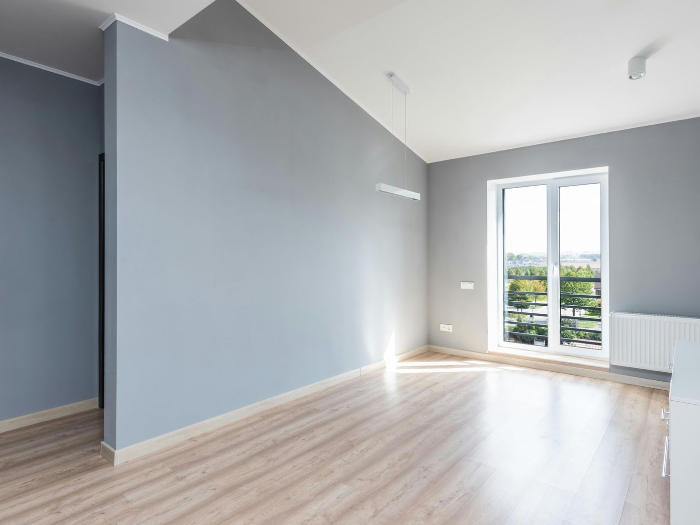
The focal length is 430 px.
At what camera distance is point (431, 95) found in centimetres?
485

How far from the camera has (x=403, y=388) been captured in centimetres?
477

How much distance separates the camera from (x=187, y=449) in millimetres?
3021

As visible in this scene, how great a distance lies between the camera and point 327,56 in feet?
14.3

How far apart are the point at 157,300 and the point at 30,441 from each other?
4.73ft

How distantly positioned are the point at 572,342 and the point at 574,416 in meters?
2.05

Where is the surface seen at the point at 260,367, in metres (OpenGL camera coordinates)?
(-0.83, -0.96, -3.85)

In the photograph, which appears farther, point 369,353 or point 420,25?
point 369,353

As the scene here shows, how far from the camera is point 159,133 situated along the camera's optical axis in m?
2.97

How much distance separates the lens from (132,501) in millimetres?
2337

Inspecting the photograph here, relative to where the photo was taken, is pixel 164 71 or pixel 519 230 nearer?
pixel 164 71

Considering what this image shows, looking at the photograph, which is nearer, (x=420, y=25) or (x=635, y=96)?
(x=420, y=25)

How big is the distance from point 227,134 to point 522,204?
171 inches

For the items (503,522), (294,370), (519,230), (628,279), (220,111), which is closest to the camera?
(503,522)

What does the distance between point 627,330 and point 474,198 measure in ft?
7.90

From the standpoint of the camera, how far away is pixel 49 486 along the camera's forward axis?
241 centimetres

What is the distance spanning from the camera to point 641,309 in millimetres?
5177

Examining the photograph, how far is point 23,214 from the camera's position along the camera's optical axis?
3181 millimetres

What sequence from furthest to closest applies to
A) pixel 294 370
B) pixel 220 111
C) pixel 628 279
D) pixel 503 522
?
pixel 628 279 > pixel 294 370 > pixel 220 111 > pixel 503 522

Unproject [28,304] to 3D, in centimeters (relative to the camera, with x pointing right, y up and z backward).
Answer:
(-262, -35, -322)

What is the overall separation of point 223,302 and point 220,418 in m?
0.95

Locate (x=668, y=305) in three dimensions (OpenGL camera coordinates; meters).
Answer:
(3.36, -0.46, -5.04)

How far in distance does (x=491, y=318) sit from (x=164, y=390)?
468 cm
